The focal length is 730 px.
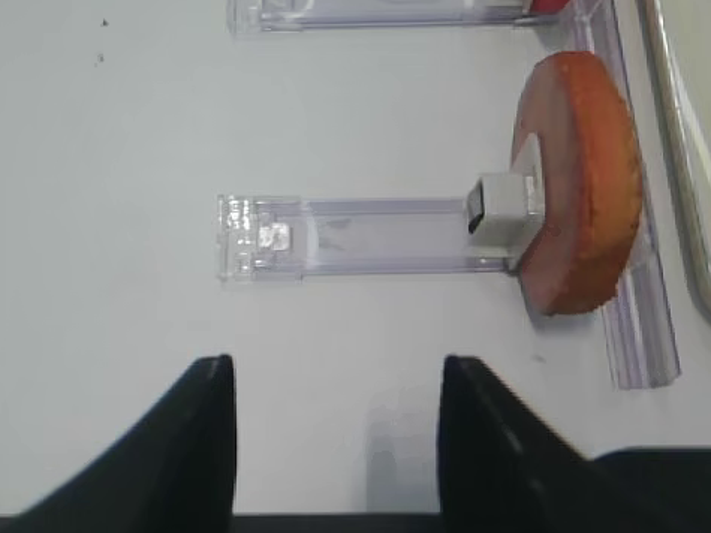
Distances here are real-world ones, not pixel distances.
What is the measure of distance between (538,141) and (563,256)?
47 mm

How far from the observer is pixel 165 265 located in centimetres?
31.5

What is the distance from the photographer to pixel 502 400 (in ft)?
0.332

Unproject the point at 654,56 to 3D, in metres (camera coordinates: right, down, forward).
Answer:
(0.140, -0.099, 0.345)

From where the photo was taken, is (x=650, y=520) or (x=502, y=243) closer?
(x=650, y=520)

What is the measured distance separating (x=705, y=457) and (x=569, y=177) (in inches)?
5.27

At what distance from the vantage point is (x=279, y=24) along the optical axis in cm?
35.3

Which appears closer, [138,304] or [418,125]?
[138,304]

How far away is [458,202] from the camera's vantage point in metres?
0.326

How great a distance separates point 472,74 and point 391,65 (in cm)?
3.9

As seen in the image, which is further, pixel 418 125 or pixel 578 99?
pixel 418 125

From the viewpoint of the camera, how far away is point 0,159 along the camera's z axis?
329 mm

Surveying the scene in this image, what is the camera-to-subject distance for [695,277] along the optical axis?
1.044ft

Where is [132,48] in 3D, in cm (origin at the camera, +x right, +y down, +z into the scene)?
(-10.8, -10.6, 34.8)

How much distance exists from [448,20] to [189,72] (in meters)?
0.129

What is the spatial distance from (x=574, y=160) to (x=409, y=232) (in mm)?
98

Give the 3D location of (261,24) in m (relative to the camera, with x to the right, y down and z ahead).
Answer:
(-0.046, -0.119, 0.353)

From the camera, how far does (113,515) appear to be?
7.4 centimetres

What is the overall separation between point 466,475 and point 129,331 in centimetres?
23.2

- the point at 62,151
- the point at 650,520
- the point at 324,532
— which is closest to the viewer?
the point at 650,520

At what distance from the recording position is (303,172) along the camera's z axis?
1.081ft

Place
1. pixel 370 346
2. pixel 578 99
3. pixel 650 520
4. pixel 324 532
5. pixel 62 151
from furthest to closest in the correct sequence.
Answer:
pixel 62 151, pixel 370 346, pixel 324 532, pixel 578 99, pixel 650 520

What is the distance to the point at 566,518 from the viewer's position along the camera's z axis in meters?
0.075
